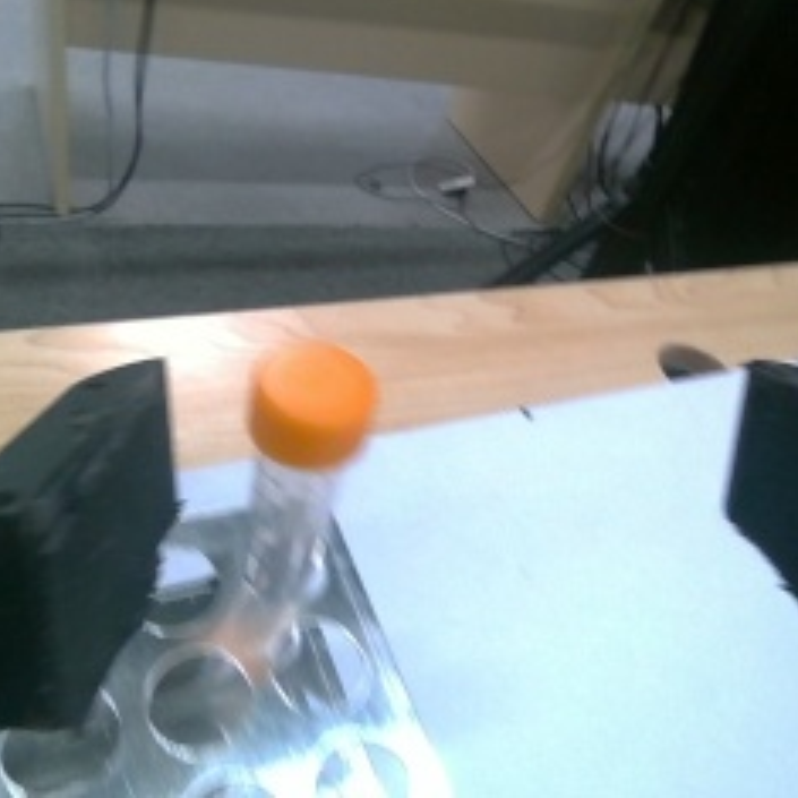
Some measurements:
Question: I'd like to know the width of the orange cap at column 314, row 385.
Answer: Approximately 20mm.

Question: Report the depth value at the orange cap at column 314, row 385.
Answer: Approximately 122mm.

